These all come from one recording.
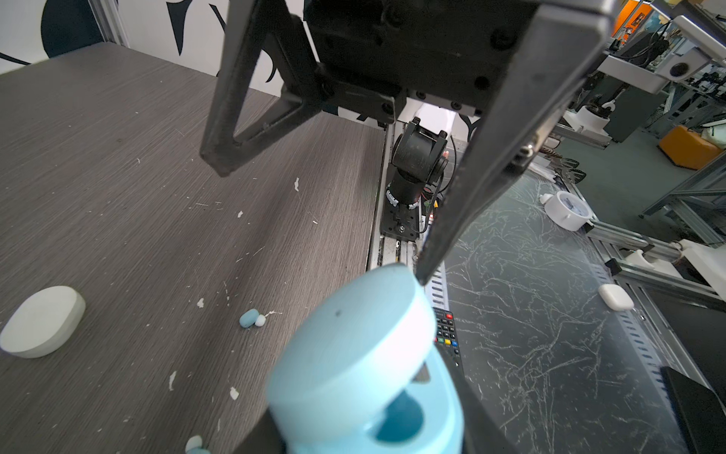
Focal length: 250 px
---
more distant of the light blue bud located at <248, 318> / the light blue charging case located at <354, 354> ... The light blue bud.
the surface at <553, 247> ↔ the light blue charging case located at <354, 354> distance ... 62.1 centimeters.
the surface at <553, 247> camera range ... 54.0 centimeters.
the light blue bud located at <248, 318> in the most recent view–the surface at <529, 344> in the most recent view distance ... 39.3 centimeters.
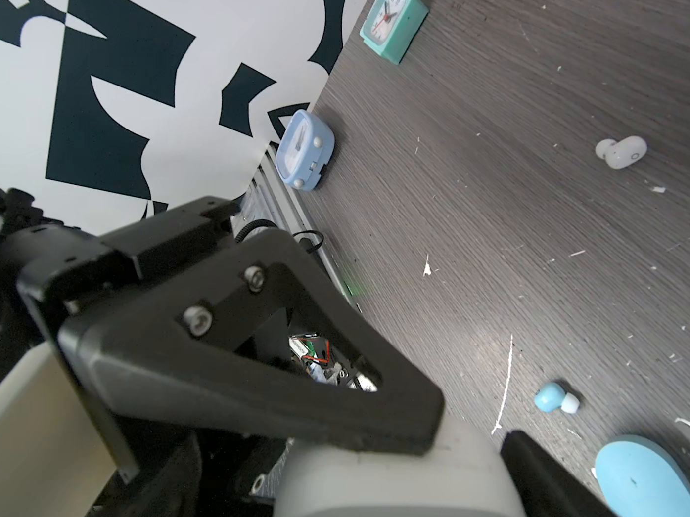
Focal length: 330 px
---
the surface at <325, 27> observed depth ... 51.4 centimeters.
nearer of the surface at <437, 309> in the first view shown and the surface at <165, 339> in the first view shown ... The surface at <165, 339> in the first view shown.
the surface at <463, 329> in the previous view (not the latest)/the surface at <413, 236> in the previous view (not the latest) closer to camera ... The surface at <463, 329> in the previous view (not the latest).
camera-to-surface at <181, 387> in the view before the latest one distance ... 24.9 centimeters.
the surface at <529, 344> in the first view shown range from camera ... 37.9 centimeters.
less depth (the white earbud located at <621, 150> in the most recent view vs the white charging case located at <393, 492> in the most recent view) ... The white charging case.
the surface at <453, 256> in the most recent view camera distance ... 31.1 centimeters.
